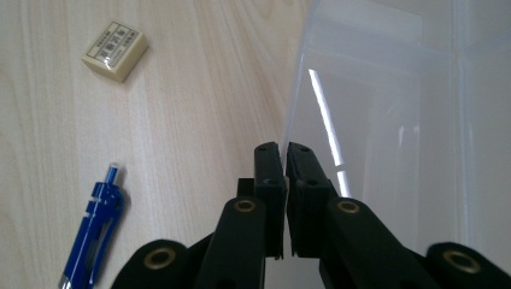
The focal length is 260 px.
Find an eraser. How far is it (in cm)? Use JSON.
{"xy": [113, 53], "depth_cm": 15.1}
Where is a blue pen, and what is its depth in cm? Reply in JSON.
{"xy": [100, 219], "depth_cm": 12.7}
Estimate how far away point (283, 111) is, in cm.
16.7
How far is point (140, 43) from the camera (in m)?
0.160
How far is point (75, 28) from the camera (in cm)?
16.7
